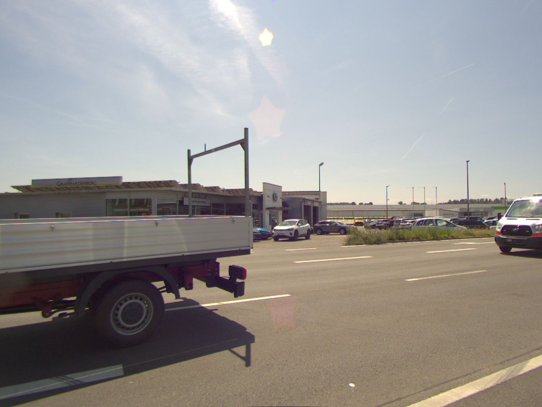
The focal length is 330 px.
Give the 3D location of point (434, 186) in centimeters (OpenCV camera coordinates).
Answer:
(3398, -345, 6781)

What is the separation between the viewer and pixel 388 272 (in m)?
7.91

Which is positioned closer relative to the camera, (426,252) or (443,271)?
(443,271)

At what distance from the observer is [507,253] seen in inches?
460

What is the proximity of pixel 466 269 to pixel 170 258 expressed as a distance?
24.9ft

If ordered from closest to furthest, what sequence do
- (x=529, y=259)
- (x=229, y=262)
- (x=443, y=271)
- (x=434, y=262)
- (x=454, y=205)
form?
(x=229, y=262)
(x=443, y=271)
(x=434, y=262)
(x=529, y=259)
(x=454, y=205)

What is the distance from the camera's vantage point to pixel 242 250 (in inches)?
176

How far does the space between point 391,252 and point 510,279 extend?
4.89m

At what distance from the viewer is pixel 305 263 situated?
9770 millimetres

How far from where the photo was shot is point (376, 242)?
614 inches

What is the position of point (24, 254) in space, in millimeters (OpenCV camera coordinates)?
(-2225, 444, 3133)

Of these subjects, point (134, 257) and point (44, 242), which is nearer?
point (44, 242)

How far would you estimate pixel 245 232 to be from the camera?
4.43m

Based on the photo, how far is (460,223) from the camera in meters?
20.8

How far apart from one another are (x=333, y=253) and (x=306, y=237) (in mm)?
13450

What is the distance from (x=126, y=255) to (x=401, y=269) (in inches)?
272

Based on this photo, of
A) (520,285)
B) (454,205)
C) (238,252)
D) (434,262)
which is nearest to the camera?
(238,252)

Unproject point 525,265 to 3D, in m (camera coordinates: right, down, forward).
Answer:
(7.02, 1.64, 8.84)

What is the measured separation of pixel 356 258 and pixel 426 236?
9.59m

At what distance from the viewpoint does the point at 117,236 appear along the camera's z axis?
3.53m

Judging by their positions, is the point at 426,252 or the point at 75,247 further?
the point at 426,252

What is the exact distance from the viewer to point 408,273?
7839 millimetres

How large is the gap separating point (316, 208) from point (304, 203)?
8.78ft
